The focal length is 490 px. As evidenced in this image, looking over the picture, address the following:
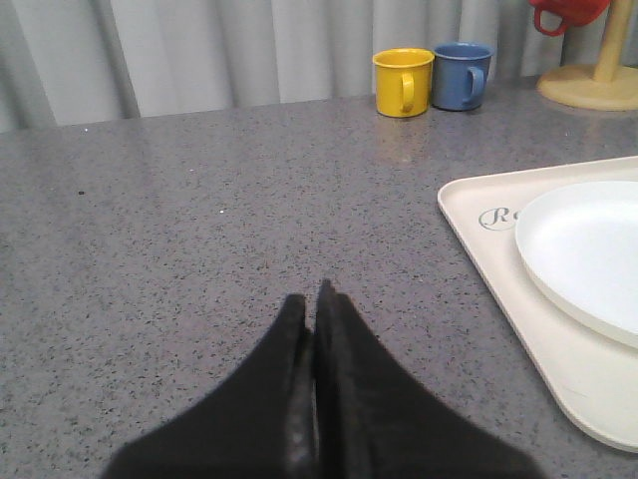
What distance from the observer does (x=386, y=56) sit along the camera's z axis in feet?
2.103

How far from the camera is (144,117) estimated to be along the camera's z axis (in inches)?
27.65

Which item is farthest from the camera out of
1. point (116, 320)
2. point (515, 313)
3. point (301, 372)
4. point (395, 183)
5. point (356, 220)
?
point (395, 183)

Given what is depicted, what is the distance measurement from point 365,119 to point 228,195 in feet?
0.770

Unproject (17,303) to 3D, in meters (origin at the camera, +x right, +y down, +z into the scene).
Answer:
(-0.231, 0.066, 0.377)

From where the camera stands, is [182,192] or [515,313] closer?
[515,313]

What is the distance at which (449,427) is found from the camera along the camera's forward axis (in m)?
0.065

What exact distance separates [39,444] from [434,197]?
0.356m

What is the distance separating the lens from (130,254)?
1.374ft

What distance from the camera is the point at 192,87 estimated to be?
685mm

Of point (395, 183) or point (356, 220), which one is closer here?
point (356, 220)

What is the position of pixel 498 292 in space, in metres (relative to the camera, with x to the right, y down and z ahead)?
(0.121, 0.051, 0.331)

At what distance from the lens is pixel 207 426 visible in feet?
0.212

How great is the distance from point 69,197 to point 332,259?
30.3cm

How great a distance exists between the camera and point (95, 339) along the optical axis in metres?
0.338

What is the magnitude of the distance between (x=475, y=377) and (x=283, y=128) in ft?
1.398

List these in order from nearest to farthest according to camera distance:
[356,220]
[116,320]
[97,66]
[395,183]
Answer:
[116,320], [356,220], [395,183], [97,66]

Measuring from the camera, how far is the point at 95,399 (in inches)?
11.68

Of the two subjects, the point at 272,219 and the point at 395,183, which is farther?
the point at 395,183

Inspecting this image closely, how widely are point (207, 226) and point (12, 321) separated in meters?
0.166

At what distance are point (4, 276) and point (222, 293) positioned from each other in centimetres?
19.1

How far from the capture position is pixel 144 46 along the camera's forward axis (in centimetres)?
65.2

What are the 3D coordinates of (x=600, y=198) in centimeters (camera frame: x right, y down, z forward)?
(23.5, -1.6, 41.3)
